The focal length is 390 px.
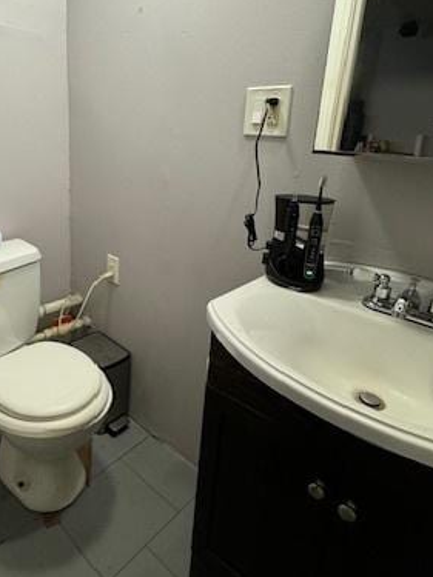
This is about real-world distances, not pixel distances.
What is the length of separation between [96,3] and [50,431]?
144cm

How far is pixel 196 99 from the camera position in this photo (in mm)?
1150

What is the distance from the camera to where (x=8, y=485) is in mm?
1322

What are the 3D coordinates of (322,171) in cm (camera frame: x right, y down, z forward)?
(27, -31, 103)

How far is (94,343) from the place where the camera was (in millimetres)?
1654

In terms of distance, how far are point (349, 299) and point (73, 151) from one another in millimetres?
1229

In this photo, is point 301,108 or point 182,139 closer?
point 301,108

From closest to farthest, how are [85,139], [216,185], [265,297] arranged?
[265,297] < [216,185] < [85,139]

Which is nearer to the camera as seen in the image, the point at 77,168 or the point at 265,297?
the point at 265,297

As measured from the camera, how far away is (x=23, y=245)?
1390 millimetres

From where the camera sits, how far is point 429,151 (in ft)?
2.92

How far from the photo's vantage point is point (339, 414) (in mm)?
630

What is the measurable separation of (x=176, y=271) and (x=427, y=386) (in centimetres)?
79

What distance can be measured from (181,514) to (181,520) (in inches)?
0.9

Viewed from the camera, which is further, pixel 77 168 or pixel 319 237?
pixel 77 168

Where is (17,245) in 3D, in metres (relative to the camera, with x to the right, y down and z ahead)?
(-0.76, -0.17, 1.38)

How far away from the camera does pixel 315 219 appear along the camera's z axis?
964mm

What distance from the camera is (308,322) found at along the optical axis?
96 cm

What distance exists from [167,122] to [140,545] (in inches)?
52.4

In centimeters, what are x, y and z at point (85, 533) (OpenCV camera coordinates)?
(-42, 75, 128)

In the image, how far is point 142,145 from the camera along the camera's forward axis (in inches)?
51.8

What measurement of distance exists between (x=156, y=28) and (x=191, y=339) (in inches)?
41.4

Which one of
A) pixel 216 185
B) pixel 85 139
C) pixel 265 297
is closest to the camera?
pixel 265 297
